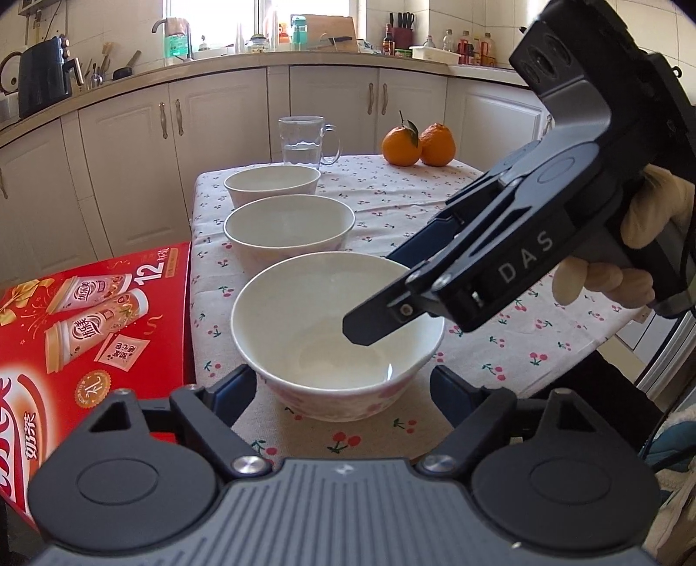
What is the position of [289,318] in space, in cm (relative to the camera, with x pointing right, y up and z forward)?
(-3.3, -1.5, 18.9)

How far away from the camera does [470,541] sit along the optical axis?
0.037 m

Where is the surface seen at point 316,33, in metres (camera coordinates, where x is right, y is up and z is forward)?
(-0.145, 1.314, 1.253)

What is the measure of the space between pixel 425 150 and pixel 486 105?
822 mm

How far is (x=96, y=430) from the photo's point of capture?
6.1 cm

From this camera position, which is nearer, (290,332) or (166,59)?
(290,332)

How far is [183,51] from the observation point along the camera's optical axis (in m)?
1.062

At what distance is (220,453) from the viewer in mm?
61

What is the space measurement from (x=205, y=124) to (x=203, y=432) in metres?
1.244

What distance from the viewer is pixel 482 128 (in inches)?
46.19

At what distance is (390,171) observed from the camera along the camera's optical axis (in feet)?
1.847

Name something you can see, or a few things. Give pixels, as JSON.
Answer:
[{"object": "table", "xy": [436, 204]}]

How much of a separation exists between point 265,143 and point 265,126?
70mm

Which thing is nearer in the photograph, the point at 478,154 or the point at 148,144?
the point at 148,144

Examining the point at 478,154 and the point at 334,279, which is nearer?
the point at 334,279

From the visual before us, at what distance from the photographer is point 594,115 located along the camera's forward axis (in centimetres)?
9.1

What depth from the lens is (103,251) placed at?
1.085 m

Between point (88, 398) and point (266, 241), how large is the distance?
212 millimetres
